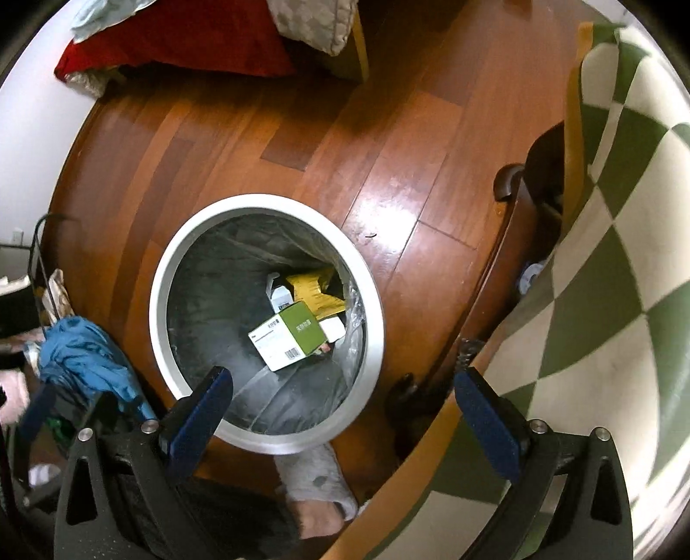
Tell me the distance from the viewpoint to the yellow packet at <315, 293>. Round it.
39 centimetres
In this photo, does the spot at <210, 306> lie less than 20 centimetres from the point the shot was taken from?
no
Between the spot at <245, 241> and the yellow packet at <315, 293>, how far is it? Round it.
13 centimetres
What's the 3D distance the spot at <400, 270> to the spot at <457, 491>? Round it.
39 centimetres
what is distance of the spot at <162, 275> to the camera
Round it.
23 centimetres
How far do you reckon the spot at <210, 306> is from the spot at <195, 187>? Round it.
40 centimetres
